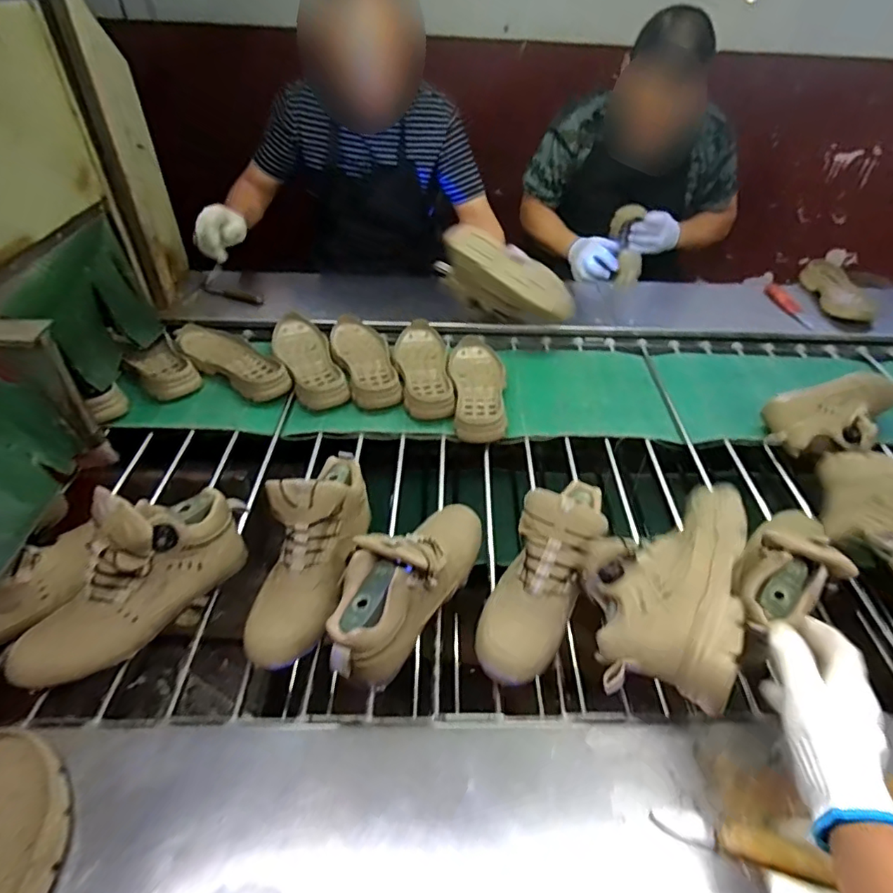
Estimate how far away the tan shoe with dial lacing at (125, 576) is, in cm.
60.0
